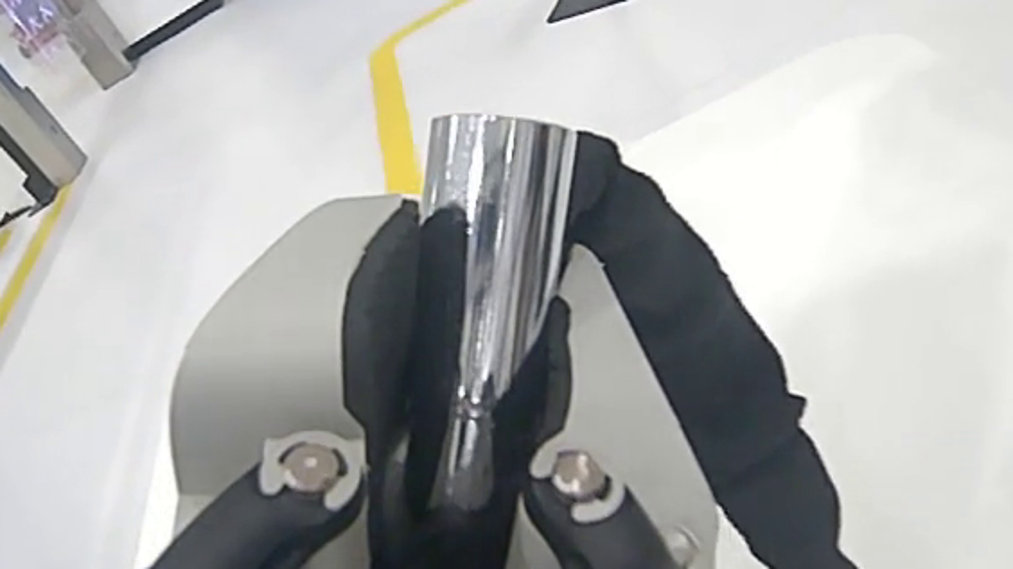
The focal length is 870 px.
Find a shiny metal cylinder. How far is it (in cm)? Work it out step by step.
Position in the image: (493, 209)
Opposite edges: (465, 514), (505, 117)
Size in the image = √((505 - 465)² + (514 - 117)²) = 399 px
True size ≈ 5.0 cm
Distance from the camera = focal length · true size / size in the image = 870 · 5.0 / 399 = 10.9 cm
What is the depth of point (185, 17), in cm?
510.7
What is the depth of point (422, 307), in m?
0.108
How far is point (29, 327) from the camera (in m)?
2.841
